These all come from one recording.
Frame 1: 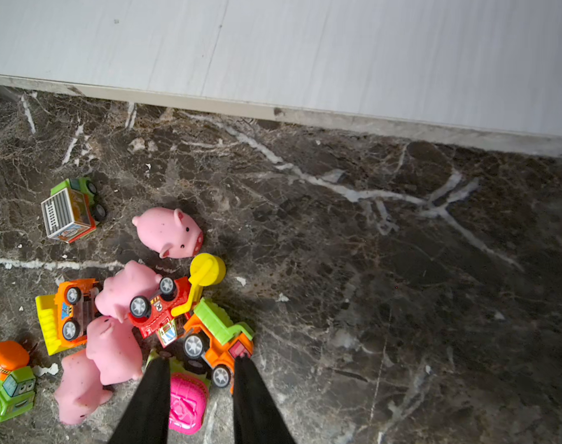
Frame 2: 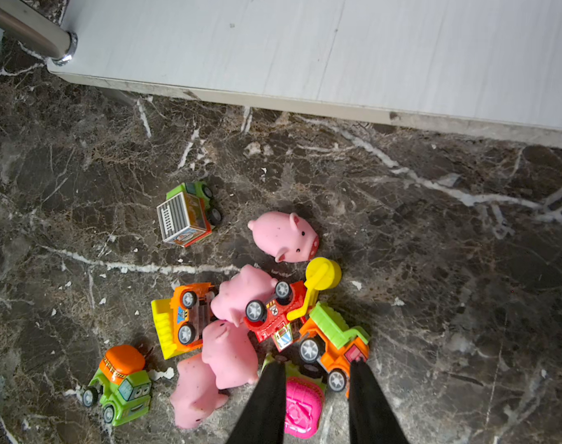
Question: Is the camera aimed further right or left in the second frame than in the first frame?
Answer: Left

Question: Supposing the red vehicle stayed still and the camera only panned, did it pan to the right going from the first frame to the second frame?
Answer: No

